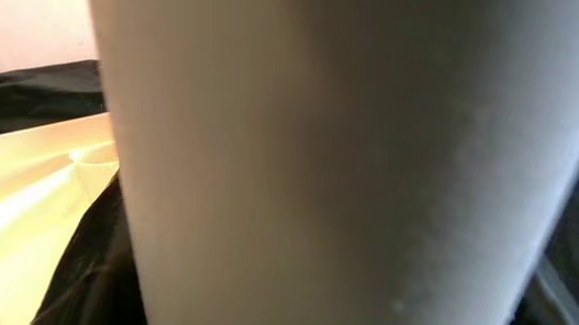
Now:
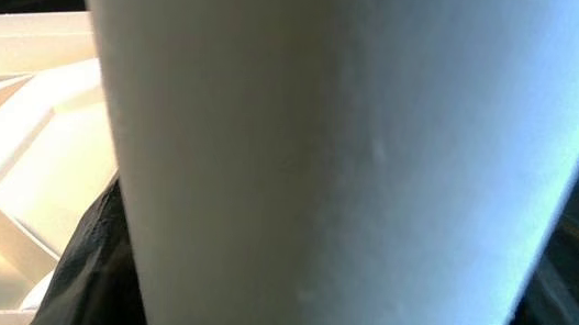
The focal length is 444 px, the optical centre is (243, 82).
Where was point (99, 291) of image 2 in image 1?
on the gripper
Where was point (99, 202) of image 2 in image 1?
on the gripper
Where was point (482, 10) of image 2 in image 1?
out of view
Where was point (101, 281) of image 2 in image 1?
on the gripper
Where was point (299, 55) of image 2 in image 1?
out of view
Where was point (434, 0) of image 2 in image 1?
out of view
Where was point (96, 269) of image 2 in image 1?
on the gripper
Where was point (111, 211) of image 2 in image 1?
on the gripper
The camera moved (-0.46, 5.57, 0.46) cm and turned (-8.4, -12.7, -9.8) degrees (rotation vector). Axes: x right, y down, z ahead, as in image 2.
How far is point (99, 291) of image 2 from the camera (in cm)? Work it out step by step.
In image 1: it moves with the camera, so can't triangulate
Depth by eye: about 6.1 cm
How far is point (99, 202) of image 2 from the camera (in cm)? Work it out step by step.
In image 1: it moves with the camera, so can't triangulate
Depth by eye: about 7.2 cm
